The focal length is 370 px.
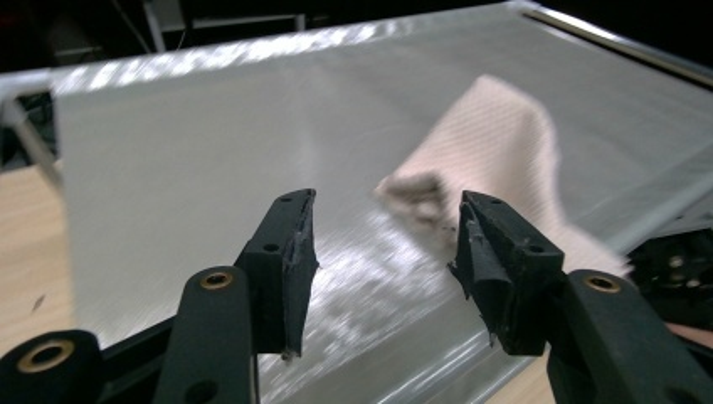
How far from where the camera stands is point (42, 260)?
34.7cm

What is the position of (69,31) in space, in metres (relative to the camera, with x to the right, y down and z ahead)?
(-1.431, -0.853, 1.807)

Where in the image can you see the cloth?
[496,143]

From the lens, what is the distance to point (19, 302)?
1.034 ft

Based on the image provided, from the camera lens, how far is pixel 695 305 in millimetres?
260

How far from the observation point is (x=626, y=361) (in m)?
0.05

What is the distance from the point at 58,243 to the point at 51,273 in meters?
0.04

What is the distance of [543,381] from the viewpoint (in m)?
0.30

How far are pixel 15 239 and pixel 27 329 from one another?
11.5cm

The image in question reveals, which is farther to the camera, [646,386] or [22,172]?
[22,172]

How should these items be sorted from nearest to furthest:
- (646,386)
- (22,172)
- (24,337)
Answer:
(646,386), (24,337), (22,172)

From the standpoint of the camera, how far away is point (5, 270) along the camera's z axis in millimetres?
337

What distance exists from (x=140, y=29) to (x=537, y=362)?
2203 millimetres

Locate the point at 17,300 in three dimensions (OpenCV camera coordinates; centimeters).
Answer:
(-29.5, 8.5, 31.6)

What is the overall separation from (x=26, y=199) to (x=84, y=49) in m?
1.97

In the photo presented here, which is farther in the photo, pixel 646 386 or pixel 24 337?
pixel 24 337

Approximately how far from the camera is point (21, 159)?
4.322ft

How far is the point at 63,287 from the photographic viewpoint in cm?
32.9
